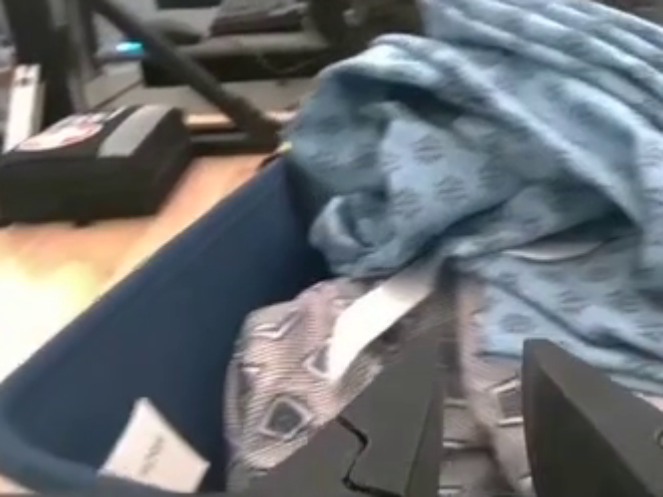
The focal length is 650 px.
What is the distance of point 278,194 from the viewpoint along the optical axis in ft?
0.999

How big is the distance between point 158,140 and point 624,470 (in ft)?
2.047

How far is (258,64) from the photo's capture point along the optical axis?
1064 millimetres

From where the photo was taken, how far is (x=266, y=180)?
11.70 inches

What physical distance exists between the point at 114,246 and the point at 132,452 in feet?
1.255

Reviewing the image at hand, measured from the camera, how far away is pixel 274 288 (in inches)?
11.48

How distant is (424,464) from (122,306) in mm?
153

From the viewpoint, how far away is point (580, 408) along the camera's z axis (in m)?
0.077

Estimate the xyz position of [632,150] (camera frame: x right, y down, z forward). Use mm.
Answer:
(80, -26, 163)

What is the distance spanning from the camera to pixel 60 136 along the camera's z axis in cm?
62.6

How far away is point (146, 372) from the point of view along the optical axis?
0.214 metres

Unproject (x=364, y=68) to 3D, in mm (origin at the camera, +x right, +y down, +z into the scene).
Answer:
(11, -58, 212)

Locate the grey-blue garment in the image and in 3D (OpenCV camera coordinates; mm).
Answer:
(304, 394), at (-9, 51, 231)

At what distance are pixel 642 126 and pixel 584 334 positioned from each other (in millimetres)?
58

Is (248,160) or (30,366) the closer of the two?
(30,366)

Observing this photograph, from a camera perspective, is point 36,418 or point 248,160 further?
point 248,160

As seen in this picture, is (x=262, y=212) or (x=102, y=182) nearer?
(x=262, y=212)

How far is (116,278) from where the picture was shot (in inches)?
19.96
